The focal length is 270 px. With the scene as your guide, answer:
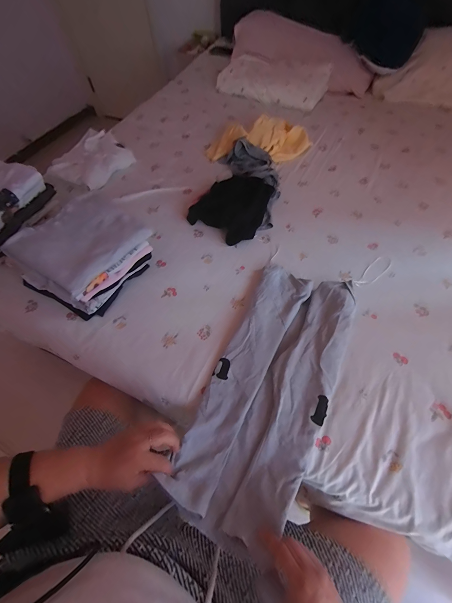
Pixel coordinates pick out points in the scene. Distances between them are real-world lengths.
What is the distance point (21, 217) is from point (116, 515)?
0.711 metres

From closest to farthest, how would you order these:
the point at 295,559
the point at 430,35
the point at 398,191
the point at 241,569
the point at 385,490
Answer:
the point at 295,559 < the point at 241,569 < the point at 385,490 < the point at 398,191 < the point at 430,35

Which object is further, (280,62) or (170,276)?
(280,62)

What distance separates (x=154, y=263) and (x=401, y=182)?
818 mm

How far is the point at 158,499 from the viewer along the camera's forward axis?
1.503 feet

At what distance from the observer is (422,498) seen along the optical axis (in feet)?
1.355

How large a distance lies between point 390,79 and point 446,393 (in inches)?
52.62

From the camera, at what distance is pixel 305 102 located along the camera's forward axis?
3.620ft

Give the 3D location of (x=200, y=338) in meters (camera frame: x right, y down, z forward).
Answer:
(-0.057, 0.082, 0.585)

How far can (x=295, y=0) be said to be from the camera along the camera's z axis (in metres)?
1.155

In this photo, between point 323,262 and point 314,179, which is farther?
point 314,179

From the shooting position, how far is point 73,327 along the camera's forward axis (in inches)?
23.65

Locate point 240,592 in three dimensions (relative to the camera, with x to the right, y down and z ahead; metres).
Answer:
(0.020, 0.398, 0.362)

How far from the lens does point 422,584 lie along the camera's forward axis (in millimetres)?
772

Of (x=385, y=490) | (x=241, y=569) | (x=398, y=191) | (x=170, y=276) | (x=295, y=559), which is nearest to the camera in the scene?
(x=295, y=559)

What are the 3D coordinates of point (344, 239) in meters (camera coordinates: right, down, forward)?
(0.332, -0.173, 0.739)

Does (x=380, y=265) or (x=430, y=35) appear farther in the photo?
(x=430, y=35)

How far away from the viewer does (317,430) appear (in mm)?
461

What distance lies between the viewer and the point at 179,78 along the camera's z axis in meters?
1.275

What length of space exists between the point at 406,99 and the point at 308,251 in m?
0.974

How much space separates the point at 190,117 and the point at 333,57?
2.257 feet

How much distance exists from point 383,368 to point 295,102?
3.728 feet

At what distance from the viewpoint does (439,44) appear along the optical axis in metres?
1.085
